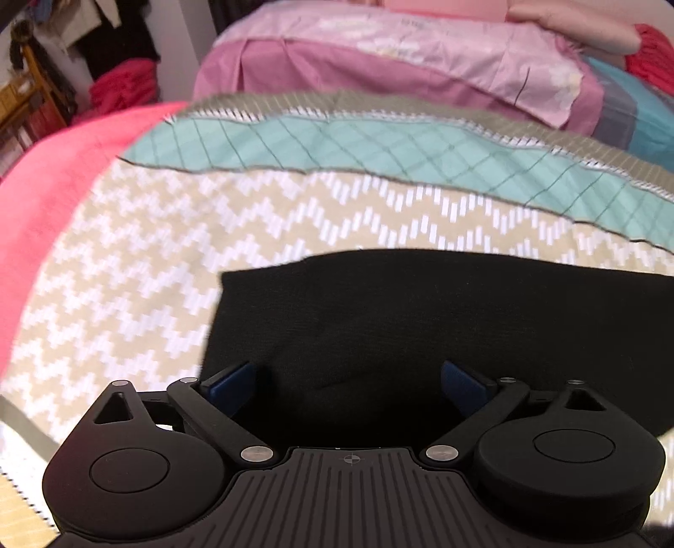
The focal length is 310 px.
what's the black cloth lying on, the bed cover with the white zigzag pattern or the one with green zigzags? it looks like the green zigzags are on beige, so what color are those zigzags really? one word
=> white
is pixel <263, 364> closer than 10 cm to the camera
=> nope
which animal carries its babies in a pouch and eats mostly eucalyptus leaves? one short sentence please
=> that's the koala.
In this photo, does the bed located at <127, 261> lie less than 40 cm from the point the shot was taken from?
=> yep
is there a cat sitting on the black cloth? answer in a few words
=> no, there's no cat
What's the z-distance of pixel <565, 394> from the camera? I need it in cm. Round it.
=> 8 cm
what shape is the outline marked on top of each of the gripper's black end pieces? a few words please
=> a round oval
